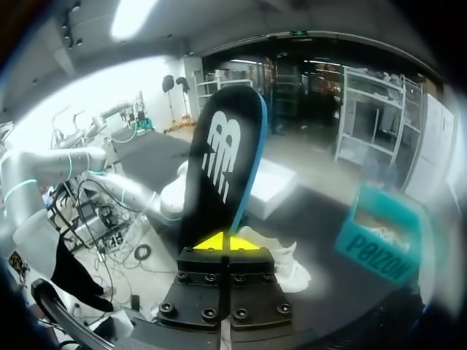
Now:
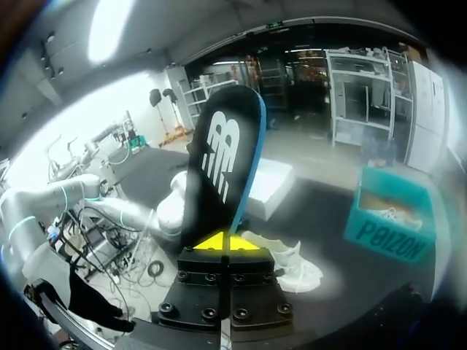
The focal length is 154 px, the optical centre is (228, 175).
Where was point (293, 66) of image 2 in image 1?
[309, 76]
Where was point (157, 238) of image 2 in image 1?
[154, 221]
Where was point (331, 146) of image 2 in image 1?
[334, 160]
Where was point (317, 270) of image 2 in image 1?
[306, 273]
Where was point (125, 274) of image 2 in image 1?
[111, 253]
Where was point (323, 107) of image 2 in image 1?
[332, 121]
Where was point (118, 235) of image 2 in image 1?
[110, 213]
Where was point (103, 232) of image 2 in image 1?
[96, 209]
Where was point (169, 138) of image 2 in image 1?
[175, 125]
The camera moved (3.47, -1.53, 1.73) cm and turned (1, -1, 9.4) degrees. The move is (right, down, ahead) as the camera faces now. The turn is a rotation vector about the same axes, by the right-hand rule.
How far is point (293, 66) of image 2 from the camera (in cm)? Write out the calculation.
Match in image 1: (309, 76)
Lens distortion: too large to triangulate
Depth ≈ 344.6 cm
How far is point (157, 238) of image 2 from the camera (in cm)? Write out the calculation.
Match in image 1: (154, 221)
Lens distortion: too large to triangulate
Depth ≈ 63.3 cm
